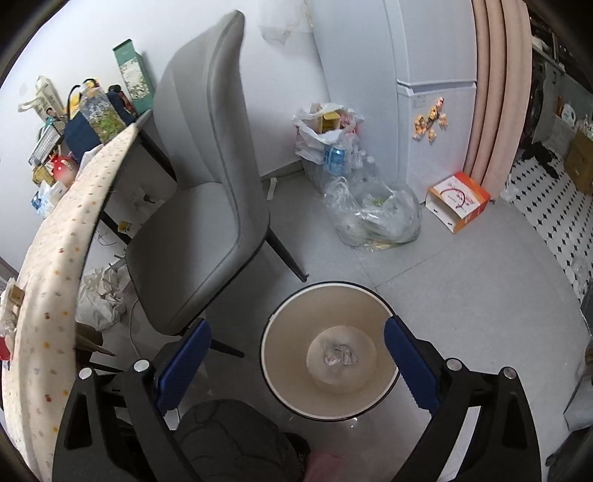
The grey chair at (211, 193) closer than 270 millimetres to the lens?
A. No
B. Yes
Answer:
A
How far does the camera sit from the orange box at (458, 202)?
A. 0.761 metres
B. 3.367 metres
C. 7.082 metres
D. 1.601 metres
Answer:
A
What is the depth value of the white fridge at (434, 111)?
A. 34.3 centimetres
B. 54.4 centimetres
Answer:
B
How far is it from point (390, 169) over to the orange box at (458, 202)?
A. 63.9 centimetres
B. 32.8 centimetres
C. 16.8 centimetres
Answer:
B
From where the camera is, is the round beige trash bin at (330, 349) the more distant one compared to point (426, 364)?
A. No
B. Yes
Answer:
B
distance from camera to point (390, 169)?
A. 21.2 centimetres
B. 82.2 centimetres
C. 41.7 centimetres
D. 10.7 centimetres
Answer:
B
